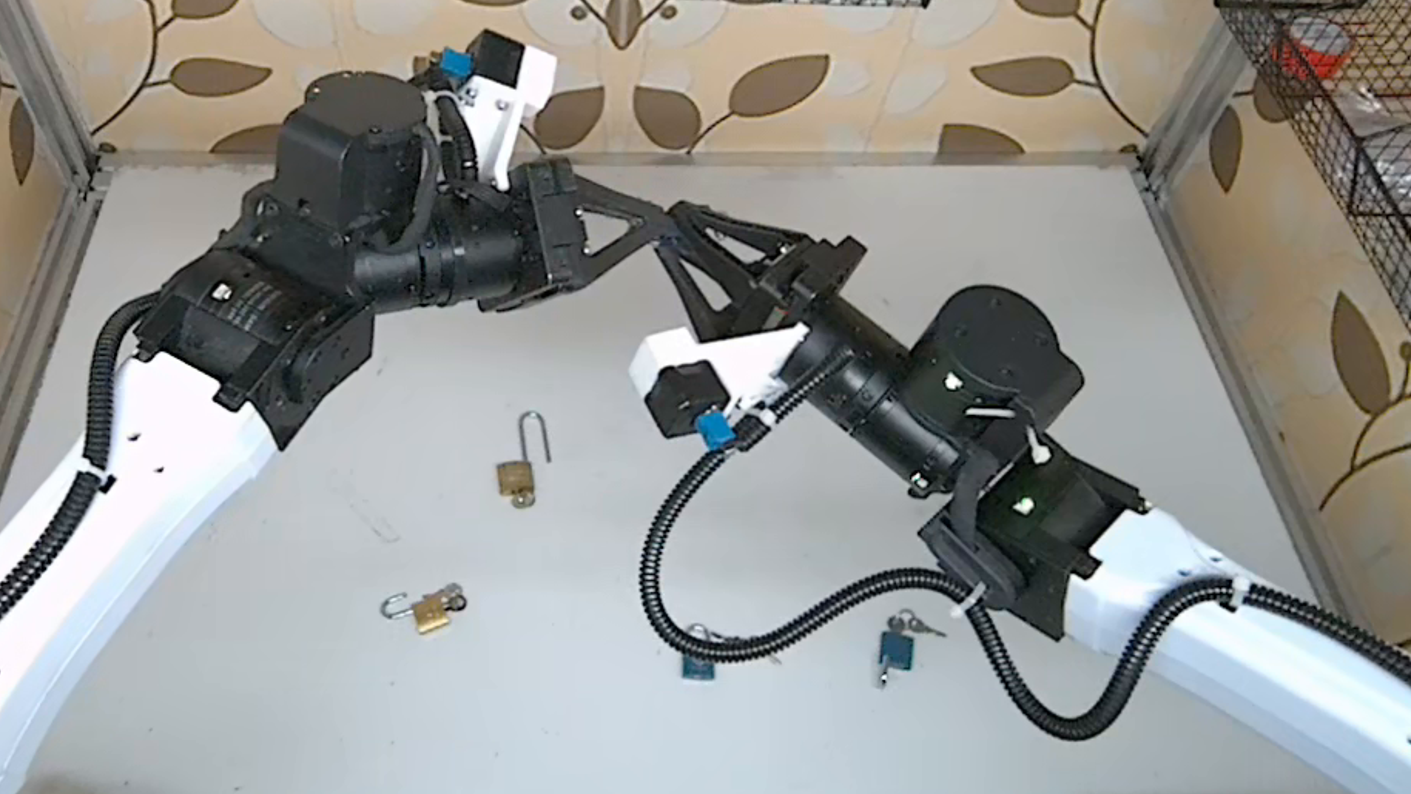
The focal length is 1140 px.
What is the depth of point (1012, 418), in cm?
52.0
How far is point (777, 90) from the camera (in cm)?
120.1
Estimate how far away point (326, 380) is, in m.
0.513
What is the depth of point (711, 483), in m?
0.565
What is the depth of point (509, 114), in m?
0.612
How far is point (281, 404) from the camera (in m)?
0.498
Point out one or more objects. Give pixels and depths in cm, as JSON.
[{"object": "open brass padlock", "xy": [515, 480], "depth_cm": 98.4}, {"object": "small brass padlock", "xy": [431, 611], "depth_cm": 90.6}]
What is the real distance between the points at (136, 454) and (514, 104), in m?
0.269
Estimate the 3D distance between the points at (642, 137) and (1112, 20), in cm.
47.9
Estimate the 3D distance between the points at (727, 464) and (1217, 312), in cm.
84.4
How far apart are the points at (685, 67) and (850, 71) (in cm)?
17.3
